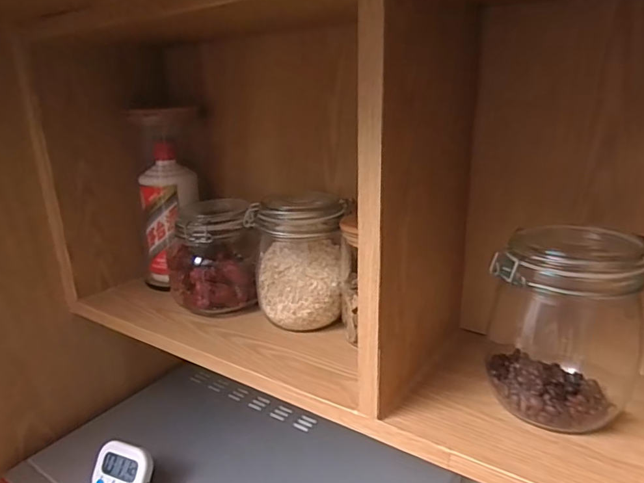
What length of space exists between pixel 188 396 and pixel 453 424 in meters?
0.428

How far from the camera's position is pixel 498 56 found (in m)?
0.435

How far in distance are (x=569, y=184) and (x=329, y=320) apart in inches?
10.34

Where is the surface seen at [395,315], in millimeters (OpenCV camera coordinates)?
(56, 58, 378)

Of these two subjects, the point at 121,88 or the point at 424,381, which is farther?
the point at 121,88

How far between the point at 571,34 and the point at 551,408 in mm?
294

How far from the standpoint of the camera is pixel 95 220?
622 millimetres

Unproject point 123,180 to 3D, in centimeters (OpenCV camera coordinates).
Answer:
(-26.7, -8.1, 63.8)

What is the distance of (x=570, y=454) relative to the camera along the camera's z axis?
1.144ft

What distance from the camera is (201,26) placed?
58.7 cm

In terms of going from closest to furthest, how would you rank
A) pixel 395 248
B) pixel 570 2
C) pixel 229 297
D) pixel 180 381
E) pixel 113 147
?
pixel 395 248 → pixel 570 2 → pixel 229 297 → pixel 113 147 → pixel 180 381

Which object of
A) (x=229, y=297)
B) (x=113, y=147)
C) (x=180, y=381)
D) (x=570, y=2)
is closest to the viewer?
(x=570, y=2)

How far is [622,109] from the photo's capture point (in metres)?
0.401

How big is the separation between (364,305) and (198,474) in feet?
1.121

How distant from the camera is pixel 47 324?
59.4 cm

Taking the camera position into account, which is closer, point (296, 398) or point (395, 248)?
point (395, 248)

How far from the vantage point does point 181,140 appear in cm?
63.3

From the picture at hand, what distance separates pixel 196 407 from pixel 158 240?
0.237 m

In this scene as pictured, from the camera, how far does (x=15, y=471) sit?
548mm

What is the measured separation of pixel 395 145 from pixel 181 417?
0.489 m

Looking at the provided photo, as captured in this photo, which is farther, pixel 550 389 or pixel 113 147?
pixel 113 147

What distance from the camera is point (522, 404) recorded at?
369mm

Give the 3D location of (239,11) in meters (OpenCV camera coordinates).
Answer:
(-0.097, -0.268, 0.568)
